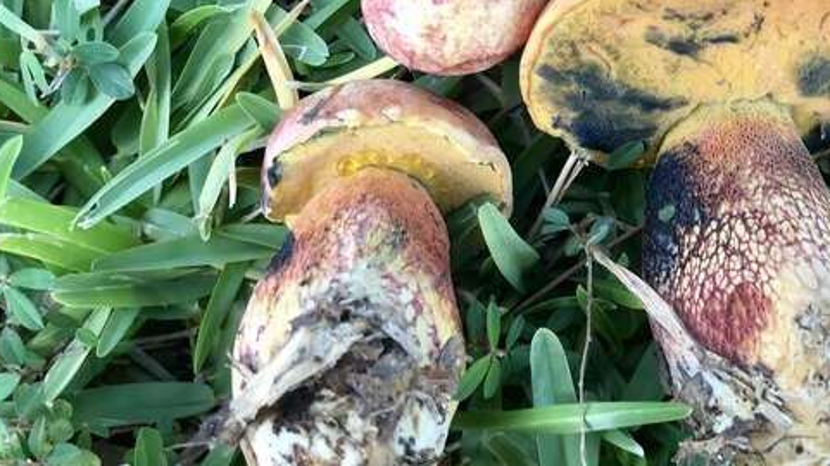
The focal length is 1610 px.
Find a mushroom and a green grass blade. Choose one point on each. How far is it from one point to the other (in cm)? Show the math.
Mushroom: pixel (742, 173), depth ≈ 36.8 cm
Green grass blade: pixel (164, 163), depth ≈ 39.8 cm
Difference across the image ≈ 13.8 cm
Depth difference = 39.8 - 36.8 = 3.0 cm
Distance = √(difference across the image² + depth difference²) = √(13.8² + 3.0²) = 14.1 cm
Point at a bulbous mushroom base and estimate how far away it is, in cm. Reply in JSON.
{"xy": [763, 301], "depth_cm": 34.8}
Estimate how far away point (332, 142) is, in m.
0.37
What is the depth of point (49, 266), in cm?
39.4
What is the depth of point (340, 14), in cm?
41.6
